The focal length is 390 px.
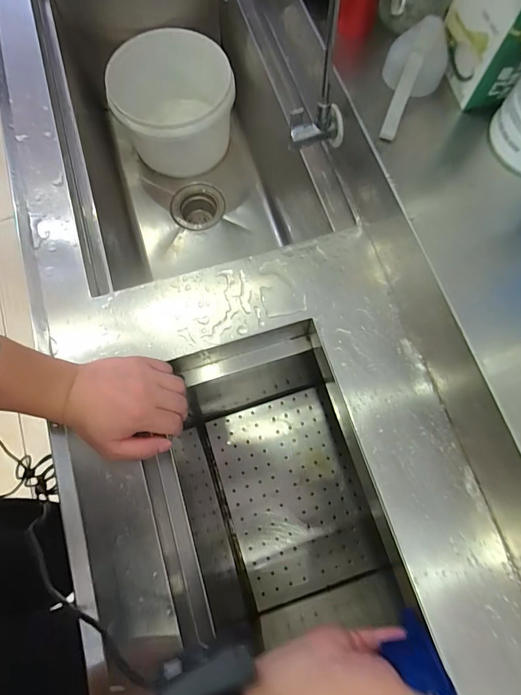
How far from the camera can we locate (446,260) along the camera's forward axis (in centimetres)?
53.5

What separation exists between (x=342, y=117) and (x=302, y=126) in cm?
4.9

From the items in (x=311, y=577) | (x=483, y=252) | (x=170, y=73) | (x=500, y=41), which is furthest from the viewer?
(x=170, y=73)

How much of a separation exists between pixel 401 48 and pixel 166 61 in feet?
1.95

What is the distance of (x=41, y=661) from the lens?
0.50 metres

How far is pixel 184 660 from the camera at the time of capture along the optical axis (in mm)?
284

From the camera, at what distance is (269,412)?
800mm

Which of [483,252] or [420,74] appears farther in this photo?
[483,252]

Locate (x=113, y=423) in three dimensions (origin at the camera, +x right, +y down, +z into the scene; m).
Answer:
(-0.135, 0.070, 0.359)

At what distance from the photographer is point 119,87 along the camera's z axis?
2.824ft

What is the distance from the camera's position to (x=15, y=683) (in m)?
0.48

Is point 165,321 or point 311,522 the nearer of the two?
point 165,321

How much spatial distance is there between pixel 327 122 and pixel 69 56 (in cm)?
70.6

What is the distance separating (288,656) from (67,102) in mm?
749

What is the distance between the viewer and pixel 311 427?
0.80 metres

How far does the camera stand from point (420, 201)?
0.50 meters

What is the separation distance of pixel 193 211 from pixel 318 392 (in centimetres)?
49.7

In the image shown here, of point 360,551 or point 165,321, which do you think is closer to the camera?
point 165,321

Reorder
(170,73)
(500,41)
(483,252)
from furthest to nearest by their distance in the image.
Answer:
(170,73), (483,252), (500,41)

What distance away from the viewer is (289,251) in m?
0.46

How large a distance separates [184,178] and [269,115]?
0.22 metres

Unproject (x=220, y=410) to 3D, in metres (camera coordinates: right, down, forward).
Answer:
(-0.081, 0.127, 0.786)

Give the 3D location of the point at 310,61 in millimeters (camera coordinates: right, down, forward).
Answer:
(67, -382, 522)
